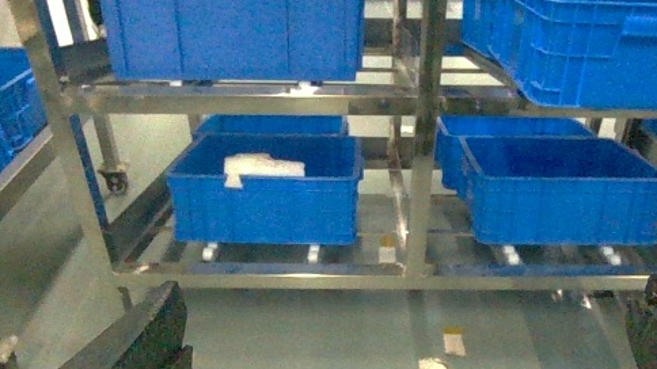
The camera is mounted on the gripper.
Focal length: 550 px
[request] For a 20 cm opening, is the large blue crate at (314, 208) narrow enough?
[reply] Nope.
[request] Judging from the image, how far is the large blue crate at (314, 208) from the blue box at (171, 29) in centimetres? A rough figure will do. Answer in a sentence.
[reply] The Euclidean distance from the large blue crate at (314, 208) to the blue box at (171, 29) measures 48 cm.
